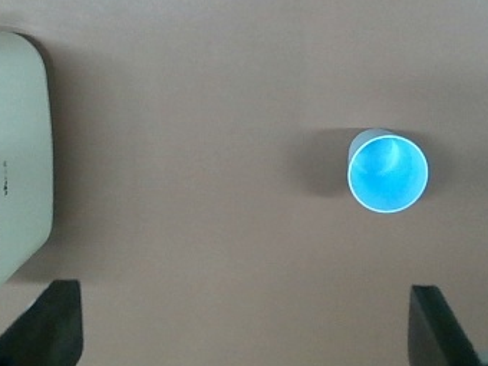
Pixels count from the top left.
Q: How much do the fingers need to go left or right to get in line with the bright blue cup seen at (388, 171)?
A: Estimate: 12.3 cm right.
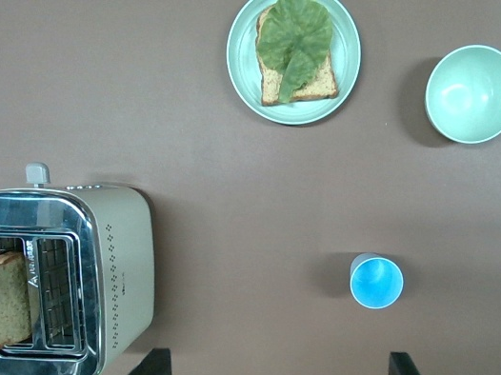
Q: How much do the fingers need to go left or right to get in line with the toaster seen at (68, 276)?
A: Estimate: 28.8 cm left.
